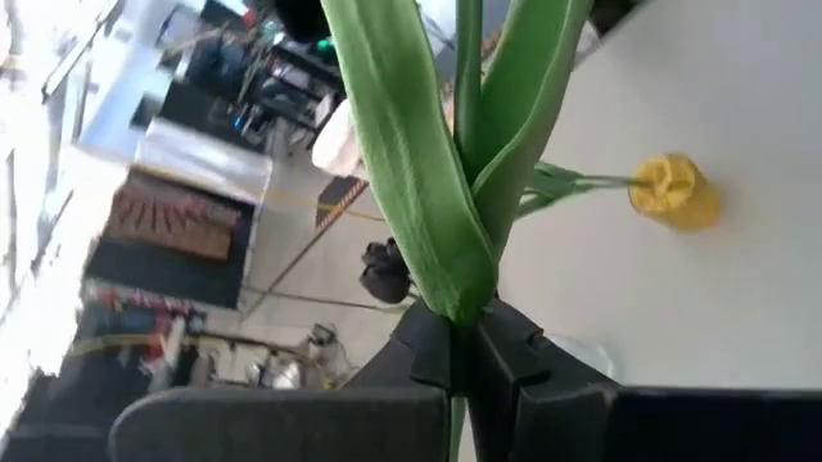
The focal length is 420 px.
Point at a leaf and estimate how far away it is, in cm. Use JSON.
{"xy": [383, 51], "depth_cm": 7.8}
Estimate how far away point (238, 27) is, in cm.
392.8
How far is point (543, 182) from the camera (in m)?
0.369
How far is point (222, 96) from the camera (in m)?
4.048
